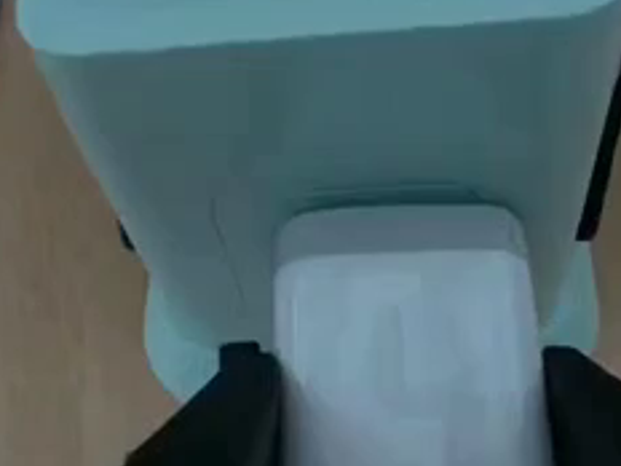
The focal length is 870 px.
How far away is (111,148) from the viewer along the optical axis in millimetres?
95

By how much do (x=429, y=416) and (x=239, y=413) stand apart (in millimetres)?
29

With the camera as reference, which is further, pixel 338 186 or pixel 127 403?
pixel 127 403

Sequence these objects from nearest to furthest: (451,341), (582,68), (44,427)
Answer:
(582,68), (451,341), (44,427)

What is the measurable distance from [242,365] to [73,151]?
107 mm

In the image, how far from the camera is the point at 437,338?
0.108 meters

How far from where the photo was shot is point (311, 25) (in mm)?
84

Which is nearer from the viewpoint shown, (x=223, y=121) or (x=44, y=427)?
(x=223, y=121)

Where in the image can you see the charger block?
[327, 54]

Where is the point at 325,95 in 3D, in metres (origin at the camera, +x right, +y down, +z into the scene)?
(0.002, -0.014, 0.090)

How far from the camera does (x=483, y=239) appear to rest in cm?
11.2

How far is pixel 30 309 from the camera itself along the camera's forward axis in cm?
16.9

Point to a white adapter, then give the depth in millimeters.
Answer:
[410, 378], 106 millimeters

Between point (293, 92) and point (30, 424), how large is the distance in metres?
0.096

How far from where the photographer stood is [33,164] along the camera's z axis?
7.46 inches

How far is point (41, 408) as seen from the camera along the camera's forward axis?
0.158 m

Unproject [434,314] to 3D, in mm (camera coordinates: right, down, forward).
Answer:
(16, 10, 109)

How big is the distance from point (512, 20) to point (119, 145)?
0.142 feet

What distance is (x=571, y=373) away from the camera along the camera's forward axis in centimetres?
9.6
